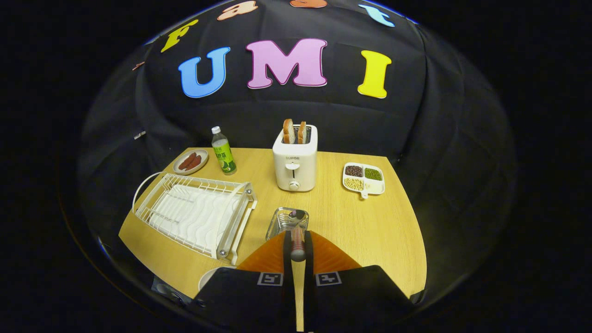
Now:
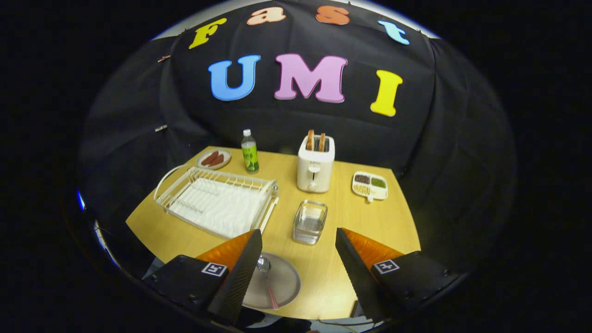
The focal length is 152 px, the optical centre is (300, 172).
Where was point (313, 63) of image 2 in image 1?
[288, 47]
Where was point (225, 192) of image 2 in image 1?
[200, 199]
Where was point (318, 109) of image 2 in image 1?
[298, 96]
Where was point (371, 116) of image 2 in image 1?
[359, 99]
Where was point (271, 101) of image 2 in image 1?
[246, 93]
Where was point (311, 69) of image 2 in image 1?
[286, 54]
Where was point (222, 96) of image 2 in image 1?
[194, 94]
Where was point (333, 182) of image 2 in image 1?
[320, 178]
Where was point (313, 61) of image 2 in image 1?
[288, 45]
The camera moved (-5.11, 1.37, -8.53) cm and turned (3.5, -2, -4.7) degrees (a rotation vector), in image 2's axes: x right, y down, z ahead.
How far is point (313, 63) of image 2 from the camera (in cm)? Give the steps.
In image 1: (288, 47)
Lens distortion: too large to triangulate
Depth ≈ 54.1 cm
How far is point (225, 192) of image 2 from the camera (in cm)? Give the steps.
In image 1: (200, 199)
Lens distortion: too large to triangulate
Depth ≈ 52.4 cm
